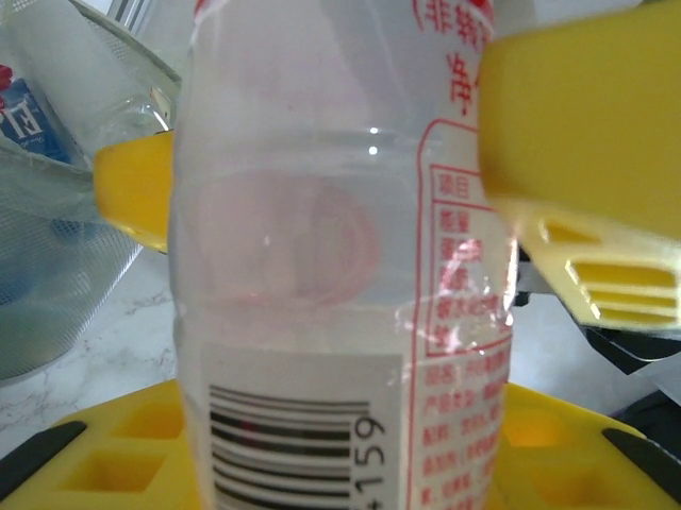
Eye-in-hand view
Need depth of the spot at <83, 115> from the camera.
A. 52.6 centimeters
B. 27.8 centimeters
B
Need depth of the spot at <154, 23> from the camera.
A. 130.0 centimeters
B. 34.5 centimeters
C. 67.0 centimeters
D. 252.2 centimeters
C
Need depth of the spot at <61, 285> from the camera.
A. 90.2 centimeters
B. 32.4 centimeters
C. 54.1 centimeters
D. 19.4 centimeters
B
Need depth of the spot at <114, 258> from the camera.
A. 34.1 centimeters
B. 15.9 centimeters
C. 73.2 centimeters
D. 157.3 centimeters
A
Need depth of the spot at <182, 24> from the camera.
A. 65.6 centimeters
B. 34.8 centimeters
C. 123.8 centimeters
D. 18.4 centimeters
A
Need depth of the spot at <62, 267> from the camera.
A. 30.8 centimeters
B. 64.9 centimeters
A
